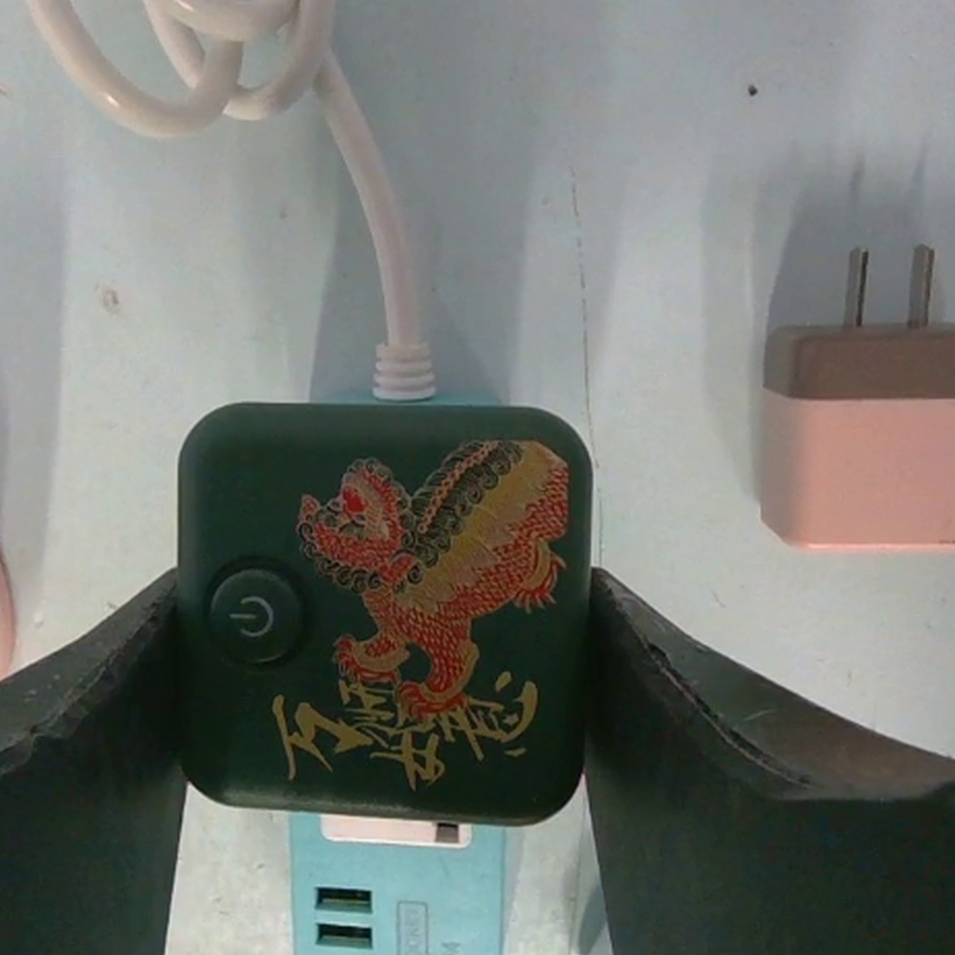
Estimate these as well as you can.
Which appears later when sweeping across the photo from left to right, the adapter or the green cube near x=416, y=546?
the adapter

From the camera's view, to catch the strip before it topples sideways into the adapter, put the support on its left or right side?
right

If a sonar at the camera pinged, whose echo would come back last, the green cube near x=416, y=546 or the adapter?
the adapter

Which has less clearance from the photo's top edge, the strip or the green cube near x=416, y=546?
the green cube

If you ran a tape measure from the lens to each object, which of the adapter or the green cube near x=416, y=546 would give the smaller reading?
the green cube

